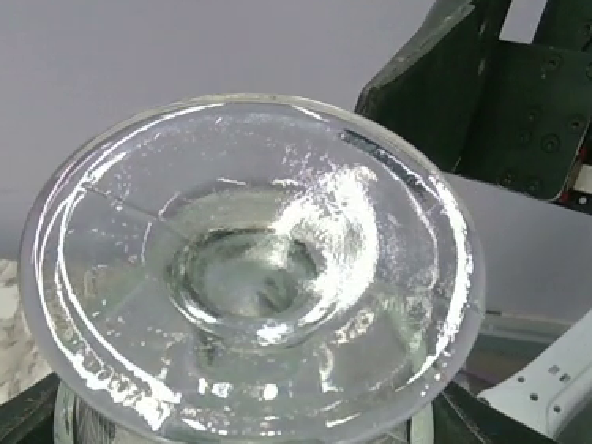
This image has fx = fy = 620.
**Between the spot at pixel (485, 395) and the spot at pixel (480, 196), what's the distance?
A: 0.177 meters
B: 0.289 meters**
B

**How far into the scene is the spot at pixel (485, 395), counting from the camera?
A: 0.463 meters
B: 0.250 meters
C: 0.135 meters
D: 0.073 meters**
A

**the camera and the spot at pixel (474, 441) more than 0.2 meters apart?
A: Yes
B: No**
B

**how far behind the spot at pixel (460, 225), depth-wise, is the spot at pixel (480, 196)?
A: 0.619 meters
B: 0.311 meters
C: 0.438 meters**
A

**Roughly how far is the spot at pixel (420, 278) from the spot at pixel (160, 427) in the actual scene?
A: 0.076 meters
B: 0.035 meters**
B

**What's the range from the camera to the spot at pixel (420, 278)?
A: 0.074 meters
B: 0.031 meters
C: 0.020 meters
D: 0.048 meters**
A

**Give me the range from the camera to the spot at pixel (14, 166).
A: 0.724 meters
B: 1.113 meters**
A

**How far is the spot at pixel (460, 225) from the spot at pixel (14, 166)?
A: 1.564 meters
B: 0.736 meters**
B

